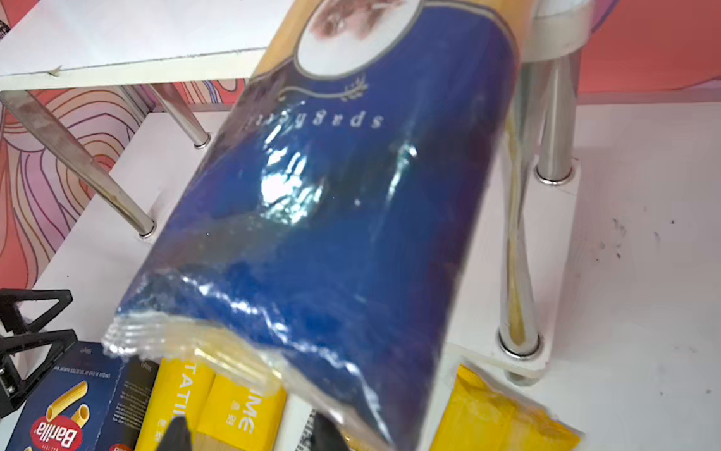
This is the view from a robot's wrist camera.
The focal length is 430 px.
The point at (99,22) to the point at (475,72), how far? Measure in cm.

30.5 centimeters.

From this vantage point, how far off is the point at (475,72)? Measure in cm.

10.7 centimeters.

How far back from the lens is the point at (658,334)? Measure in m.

0.435 meters.

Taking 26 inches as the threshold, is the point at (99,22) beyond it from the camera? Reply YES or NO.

NO.

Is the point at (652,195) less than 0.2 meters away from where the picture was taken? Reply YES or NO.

NO.

